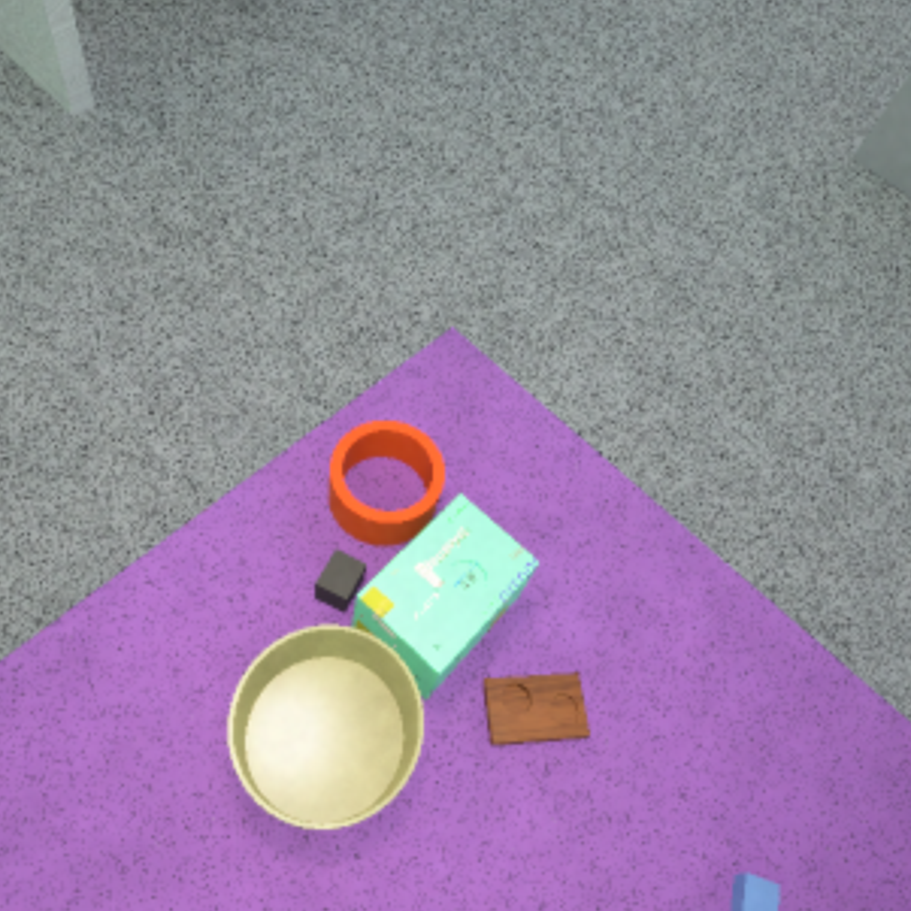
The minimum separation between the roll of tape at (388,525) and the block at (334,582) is 3 centimetres.
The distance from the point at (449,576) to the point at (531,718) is 13 centimetres.
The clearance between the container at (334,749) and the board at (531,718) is 6 centimetres.
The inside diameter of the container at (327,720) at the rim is 13 centimetres.
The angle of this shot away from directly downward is 31°.
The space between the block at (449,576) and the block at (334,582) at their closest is 1 centimetre.
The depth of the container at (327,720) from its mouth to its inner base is 5 centimetres.
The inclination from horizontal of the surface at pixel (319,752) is 0°.
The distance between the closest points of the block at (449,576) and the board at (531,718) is 2 centimetres.
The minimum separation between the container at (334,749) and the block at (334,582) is 3 centimetres.
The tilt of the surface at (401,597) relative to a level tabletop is 0°.
